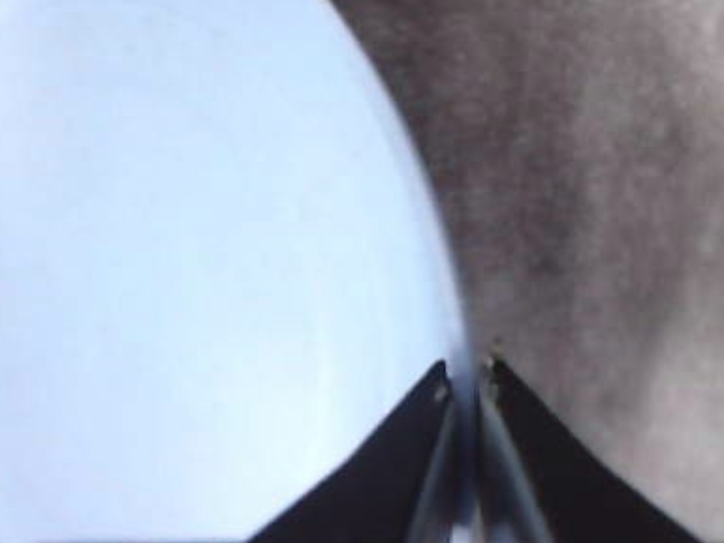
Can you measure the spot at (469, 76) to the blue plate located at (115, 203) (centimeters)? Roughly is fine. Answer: 8 centimeters
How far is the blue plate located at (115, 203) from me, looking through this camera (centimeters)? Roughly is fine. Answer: 19 centimeters
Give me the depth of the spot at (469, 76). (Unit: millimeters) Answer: 189 millimeters
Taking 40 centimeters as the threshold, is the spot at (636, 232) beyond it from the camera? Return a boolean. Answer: False
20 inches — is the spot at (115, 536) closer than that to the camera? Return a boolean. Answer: True
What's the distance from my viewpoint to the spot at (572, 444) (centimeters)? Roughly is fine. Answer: 10 centimeters
